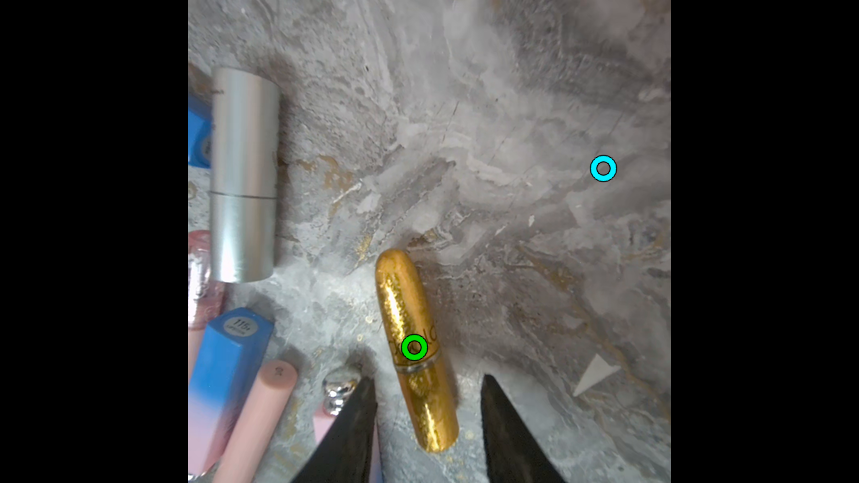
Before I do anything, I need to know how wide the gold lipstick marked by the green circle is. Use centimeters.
1.8 centimetres
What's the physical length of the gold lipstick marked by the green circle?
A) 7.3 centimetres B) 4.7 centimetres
A
